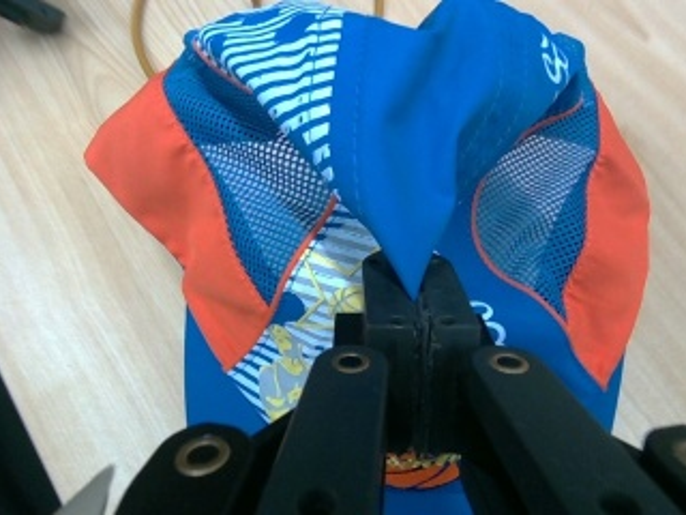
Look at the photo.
How much further away from here is the spot at pixel (597, 22) than the spot at pixel (661, 365) in centimeters? Tell me briefly. About 4.9 cm further away.
How much further away from here is the spot at pixel (573, 179) than the spot at pixel (382, 273) in centimeters? Tell me briefly. About 2.8 cm further away.
How much further away from here is the spot at pixel (28, 447) than the spot at pixel (215, 110) in centimeters? Tell me briefly. About 12.7 cm further away.
